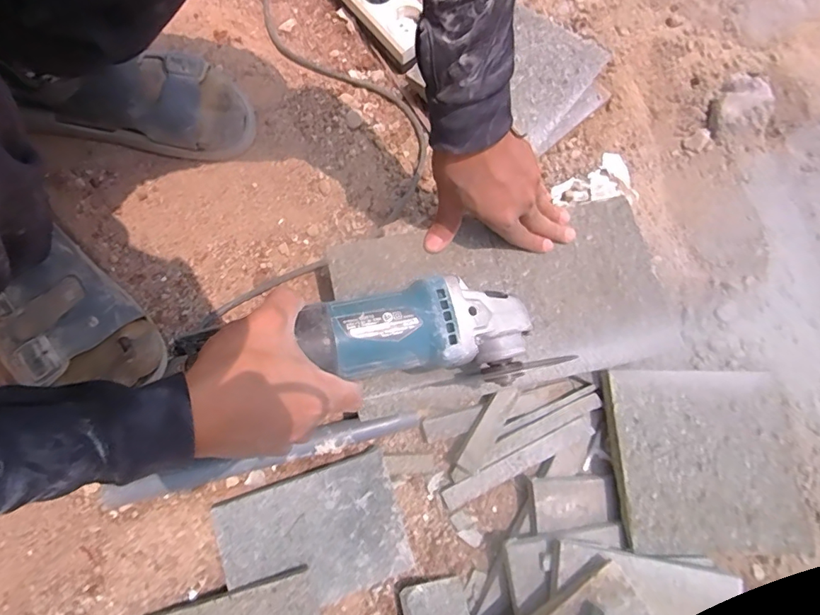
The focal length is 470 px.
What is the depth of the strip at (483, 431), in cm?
42.6
